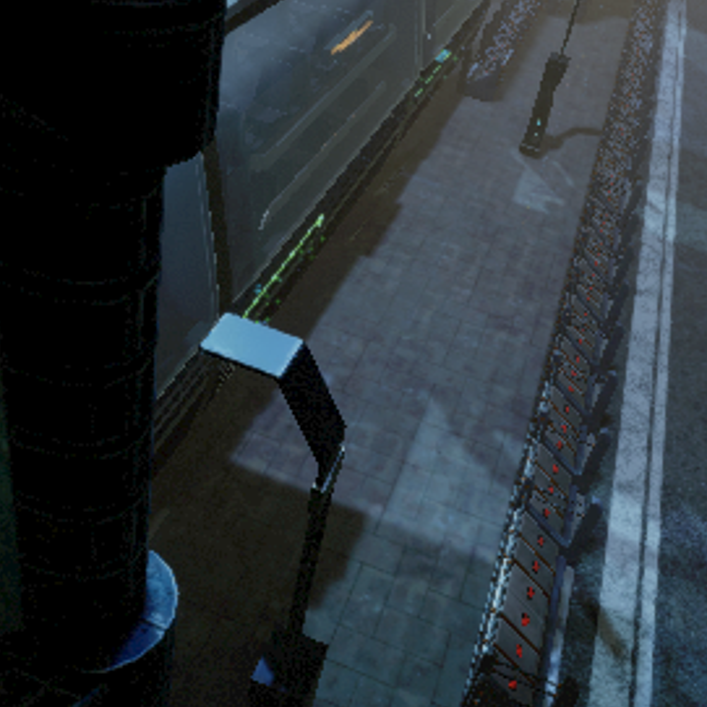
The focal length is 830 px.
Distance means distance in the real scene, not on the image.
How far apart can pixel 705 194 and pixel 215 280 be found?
552 inches

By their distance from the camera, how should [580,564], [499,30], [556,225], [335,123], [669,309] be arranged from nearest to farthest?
1. [580,564]
2. [335,123]
3. [669,309]
4. [556,225]
5. [499,30]

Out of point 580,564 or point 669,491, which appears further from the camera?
point 669,491

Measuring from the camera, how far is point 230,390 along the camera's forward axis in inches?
538

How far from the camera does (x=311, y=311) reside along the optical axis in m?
14.1

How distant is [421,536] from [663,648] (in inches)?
127

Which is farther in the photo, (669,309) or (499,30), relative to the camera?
(499,30)

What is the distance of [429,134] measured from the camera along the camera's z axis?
1921 centimetres

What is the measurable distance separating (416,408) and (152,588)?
10125 millimetres

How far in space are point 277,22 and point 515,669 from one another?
33.6ft

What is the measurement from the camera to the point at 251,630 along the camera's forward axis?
10226 millimetres

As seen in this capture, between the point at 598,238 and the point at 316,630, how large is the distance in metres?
9.40

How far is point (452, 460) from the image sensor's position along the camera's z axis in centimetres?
1231

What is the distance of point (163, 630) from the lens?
111 inches

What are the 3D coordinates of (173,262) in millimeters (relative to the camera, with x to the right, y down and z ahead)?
(-2053, -1125, 9916)

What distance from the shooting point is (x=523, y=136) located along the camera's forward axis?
19872mm

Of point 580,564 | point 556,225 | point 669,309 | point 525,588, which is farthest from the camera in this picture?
point 556,225

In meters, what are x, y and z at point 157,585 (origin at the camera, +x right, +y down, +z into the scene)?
(-0.60, 0.70, 2.92)

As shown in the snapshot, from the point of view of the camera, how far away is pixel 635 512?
12.1 metres

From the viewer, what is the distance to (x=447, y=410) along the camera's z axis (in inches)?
511

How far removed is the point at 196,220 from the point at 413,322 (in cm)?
571

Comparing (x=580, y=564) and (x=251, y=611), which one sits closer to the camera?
(x=251, y=611)

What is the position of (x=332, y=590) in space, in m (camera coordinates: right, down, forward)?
(-0.18, 2.68, 10.67)
